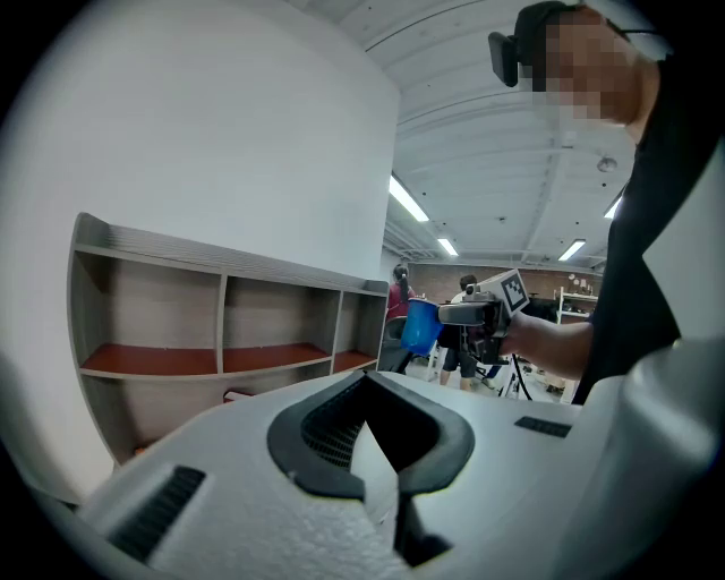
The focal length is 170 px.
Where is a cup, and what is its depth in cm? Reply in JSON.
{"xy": [421, 331], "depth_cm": 23.4}
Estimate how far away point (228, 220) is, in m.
0.354
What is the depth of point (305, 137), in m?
0.465
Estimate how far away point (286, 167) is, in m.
0.443
